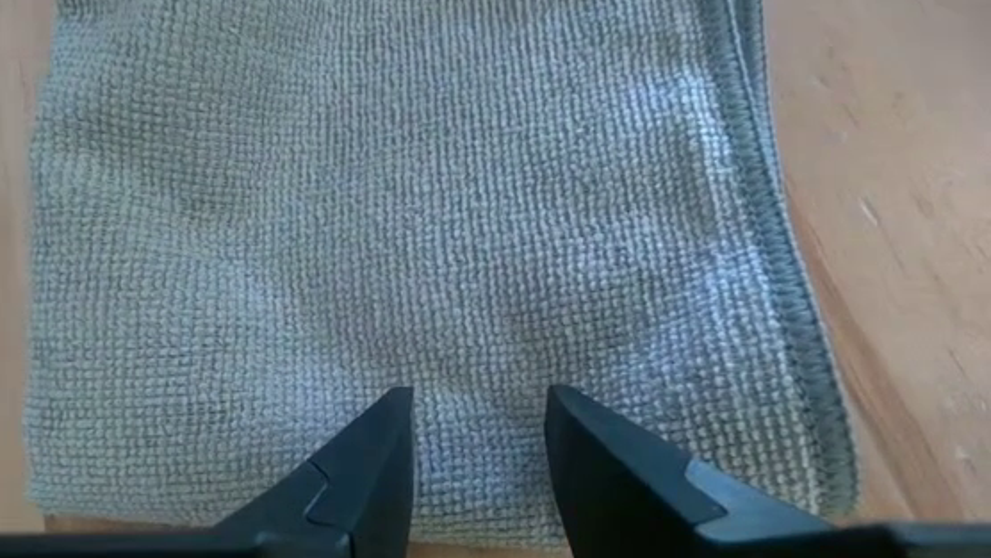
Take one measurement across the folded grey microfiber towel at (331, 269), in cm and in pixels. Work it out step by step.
Physical span: about 16.7 cm
Edges: (32, 269), (801, 269)
Span in pixels = 801 - 32 = 769 px
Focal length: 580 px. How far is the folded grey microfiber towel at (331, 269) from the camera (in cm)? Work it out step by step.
Depth = focal length * physical span / span in pixels = 580 * 16.7 / 769 = 12.6 cm
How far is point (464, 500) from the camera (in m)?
0.110
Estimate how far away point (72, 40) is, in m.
0.153
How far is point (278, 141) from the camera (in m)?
0.140
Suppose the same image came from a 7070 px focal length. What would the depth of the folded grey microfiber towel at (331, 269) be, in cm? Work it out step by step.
Depth = focal length * physical span / span in pixels = 7070 * 16.7 / 769 = 153.5 cm
